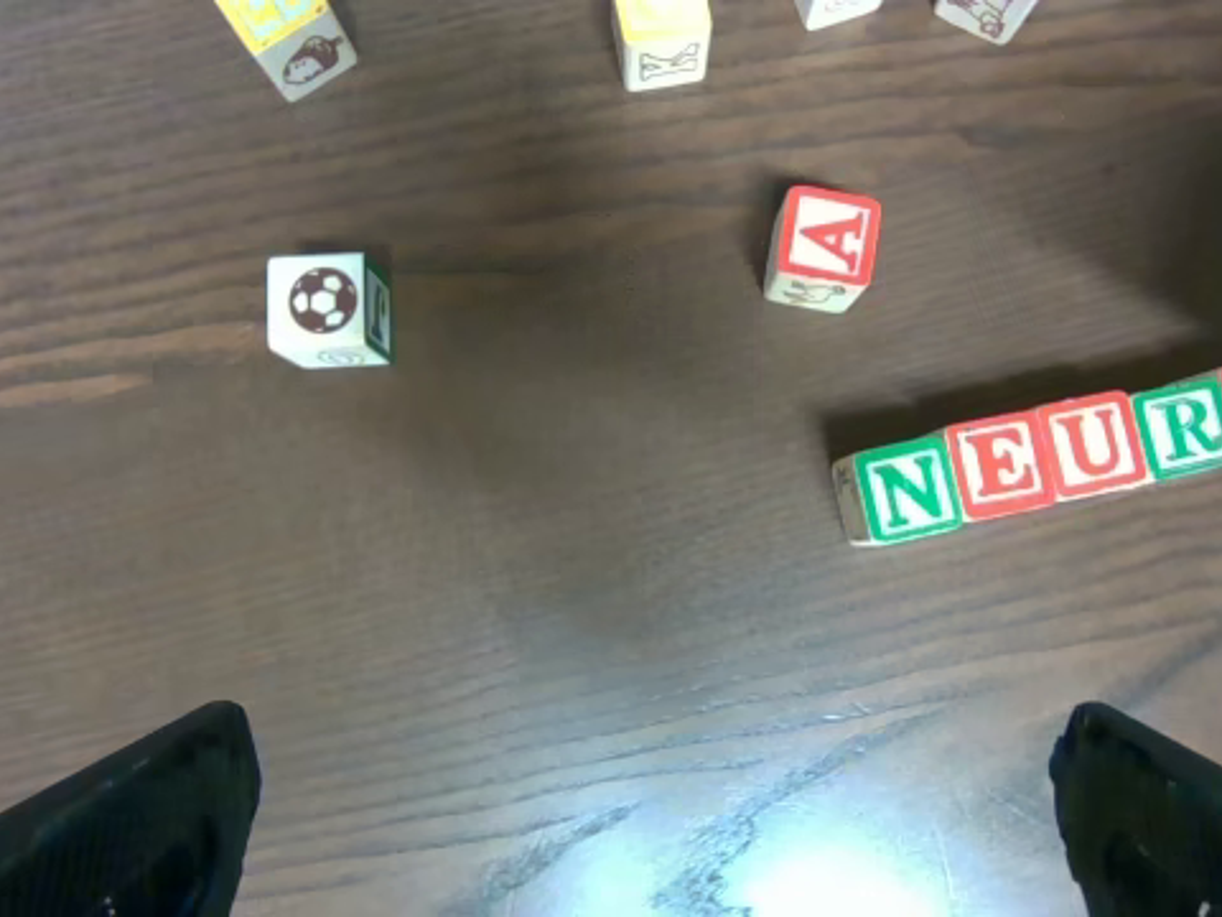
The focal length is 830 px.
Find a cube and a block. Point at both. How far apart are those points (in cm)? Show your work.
Cube: at (668, 49), depth ≈ 27.4 cm
Block: at (327, 289), depth ≈ 25.4 cm
Gap in the image plane ≈ 13.5 cm
Depth gap = 27.4 − 25.4 = 2.0 cm
Total distance = √(gap in the image plane² + depth gap²) = √(13.5² + 2.0²) = 13.6 cm
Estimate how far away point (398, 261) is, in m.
0.288
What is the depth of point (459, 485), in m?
0.280
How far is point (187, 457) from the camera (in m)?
0.279
